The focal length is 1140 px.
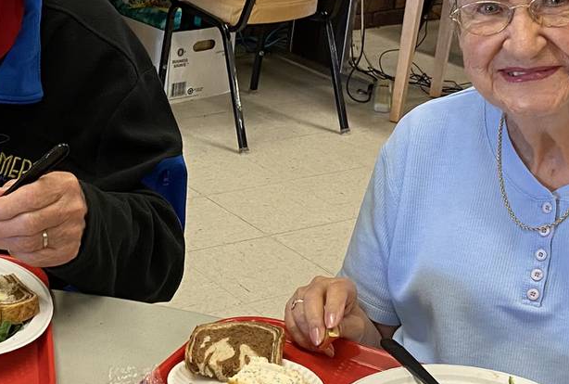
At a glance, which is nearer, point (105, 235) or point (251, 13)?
point (105, 235)

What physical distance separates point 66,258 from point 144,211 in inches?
7.7

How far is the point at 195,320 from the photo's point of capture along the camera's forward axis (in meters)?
1.46

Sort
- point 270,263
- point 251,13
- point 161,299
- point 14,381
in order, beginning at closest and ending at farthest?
1. point 14,381
2. point 161,299
3. point 270,263
4. point 251,13

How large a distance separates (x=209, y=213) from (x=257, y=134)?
80cm

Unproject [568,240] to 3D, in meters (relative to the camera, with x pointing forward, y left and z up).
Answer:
(1.45, -0.35, -0.06)

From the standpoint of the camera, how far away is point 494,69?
142 centimetres

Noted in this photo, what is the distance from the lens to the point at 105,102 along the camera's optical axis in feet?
5.51

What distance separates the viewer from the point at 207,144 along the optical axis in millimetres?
4242

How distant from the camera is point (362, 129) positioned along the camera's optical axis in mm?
4586

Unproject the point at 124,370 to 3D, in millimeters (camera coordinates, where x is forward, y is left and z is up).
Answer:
(1331, 188, -210)

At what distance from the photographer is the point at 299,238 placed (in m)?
3.56

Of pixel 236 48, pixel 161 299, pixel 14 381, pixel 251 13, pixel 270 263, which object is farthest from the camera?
pixel 236 48

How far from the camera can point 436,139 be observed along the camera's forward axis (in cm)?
156

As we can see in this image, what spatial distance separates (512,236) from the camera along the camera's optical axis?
147 centimetres

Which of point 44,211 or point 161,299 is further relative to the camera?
point 161,299

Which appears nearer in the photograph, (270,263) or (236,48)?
(270,263)

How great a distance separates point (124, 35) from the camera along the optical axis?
173 centimetres

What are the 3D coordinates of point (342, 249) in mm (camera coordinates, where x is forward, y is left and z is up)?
(3519, -175, -177)

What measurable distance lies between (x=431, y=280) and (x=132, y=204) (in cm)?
42

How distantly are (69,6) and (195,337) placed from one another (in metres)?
0.60

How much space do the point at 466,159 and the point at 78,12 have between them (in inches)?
24.2

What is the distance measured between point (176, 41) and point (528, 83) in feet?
10.1
